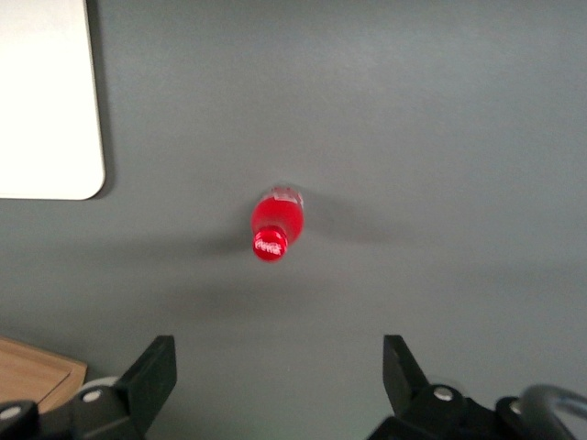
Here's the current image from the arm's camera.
true distance the point at <301, 312> to the point at <60, 101>	40.1 cm.
the point at <285, 353> vs the point at <94, 399> nearer camera	The point at <94, 399>.
line length the point at <285, 353> to the point at <544, 160>	42.3 cm.
camera-to-point at <544, 160> distance	43.9 cm.
the point at <565, 325> to the point at <94, 399> dist	59.0 cm.
depth to the point at <60, 101>	42.2 cm.
the point at <565, 325> depth value	48.9 cm.
